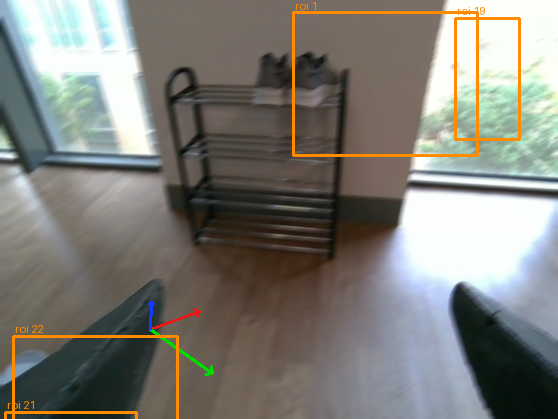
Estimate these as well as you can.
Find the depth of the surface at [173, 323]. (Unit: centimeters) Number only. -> 89.1
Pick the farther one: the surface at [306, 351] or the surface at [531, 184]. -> surface at [531, 184]
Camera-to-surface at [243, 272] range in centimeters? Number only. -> 104.3
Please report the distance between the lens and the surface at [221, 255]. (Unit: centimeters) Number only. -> 111.0
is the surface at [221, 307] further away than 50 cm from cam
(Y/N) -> Y
